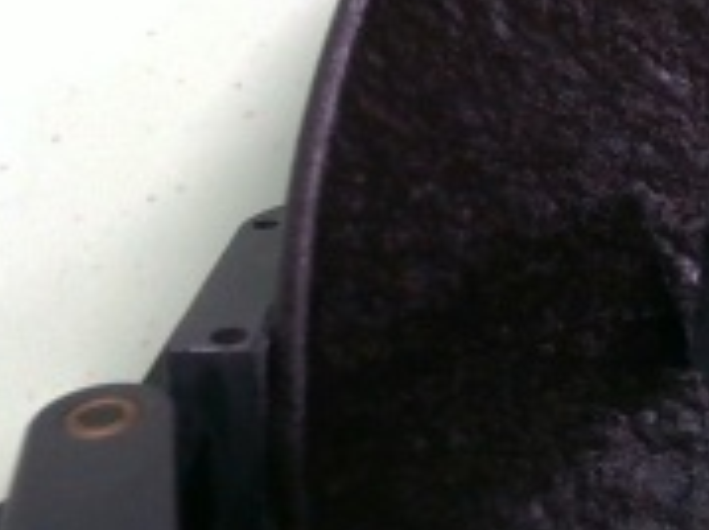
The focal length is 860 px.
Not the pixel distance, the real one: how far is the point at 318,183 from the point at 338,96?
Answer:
8 millimeters
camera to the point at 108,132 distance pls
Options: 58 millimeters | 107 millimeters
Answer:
107 millimeters
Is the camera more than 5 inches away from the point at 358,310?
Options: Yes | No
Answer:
No
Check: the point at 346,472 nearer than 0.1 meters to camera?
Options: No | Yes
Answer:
Yes
